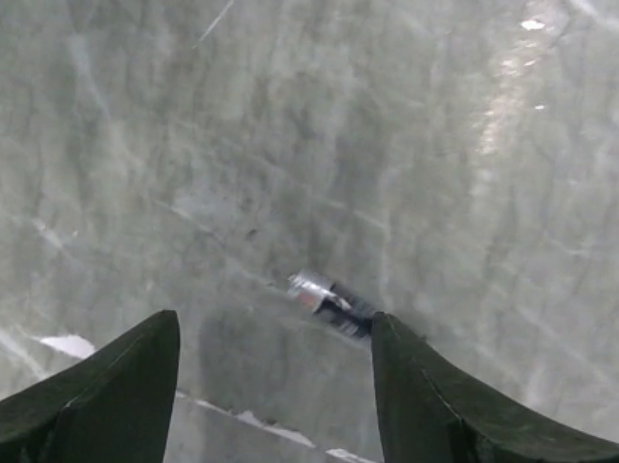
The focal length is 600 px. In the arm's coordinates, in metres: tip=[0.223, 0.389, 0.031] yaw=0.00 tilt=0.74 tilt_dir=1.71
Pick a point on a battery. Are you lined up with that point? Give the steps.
Battery: at (333, 304)
Where the gripper would land if it went straight down: (282, 314)
Offset right in the picture ~ 0.014 m
Offset up in the picture ~ 0.003 m
Picture right, in the arm's axes = (cos(yaw), sin(yaw)) = (cos(0.00), sin(0.00)) = (1.000, 0.000)
Picture up, in the arm's axes = (-sin(yaw), cos(yaw)) = (0.000, 1.000)
Move = offset right * picture right + offset up * picture up = 0.014 * (1.000, 0.000) + 0.003 * (0.000, 1.000) = (0.014, 0.003) m
Target = tip + move = (0.223, 0.389) + (0.014, 0.003) = (0.237, 0.392) m
Distance to move = sqrt(0.014**2 + 0.003**2) = 0.014 m
Lined up (within 0.02 m)? 0.014 < 0.02, so yes
